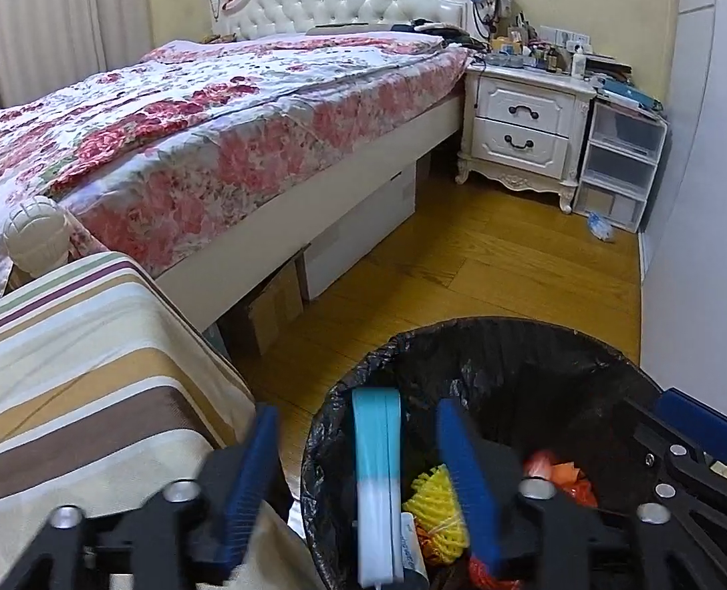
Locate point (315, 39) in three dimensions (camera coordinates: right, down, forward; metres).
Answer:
(-0.194, -1.052, 1.441)

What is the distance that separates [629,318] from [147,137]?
4.363ft

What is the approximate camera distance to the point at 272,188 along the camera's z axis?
799 mm

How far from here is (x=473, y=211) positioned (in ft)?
5.21

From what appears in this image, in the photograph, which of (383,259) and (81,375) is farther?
(383,259)

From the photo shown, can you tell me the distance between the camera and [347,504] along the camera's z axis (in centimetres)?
22.4

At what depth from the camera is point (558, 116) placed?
54.00 inches

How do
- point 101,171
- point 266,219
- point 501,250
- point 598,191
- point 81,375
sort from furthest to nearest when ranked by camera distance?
point 598,191 → point 501,250 → point 266,219 → point 101,171 → point 81,375

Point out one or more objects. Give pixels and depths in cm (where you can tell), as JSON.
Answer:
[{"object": "trash bin", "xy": [520, 330], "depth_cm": 30.9}, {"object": "striped cloth", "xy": [19, 430], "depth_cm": 15.1}, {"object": "nightstand", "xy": [526, 129], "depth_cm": 147.0}, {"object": "blue-and-white tube", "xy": [377, 490]}, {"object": "bed", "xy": [219, 129], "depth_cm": 63.6}]

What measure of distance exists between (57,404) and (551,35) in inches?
83.87

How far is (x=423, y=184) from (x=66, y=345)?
1.72 meters

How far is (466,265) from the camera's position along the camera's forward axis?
1309 mm

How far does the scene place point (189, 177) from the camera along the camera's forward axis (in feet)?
1.99

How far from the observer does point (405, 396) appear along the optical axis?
0.946 ft

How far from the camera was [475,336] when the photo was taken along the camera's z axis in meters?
0.31

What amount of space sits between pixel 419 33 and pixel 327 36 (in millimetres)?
393

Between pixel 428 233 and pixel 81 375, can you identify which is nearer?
pixel 81 375

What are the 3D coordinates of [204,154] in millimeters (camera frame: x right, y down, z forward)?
(-262, -236, 618)
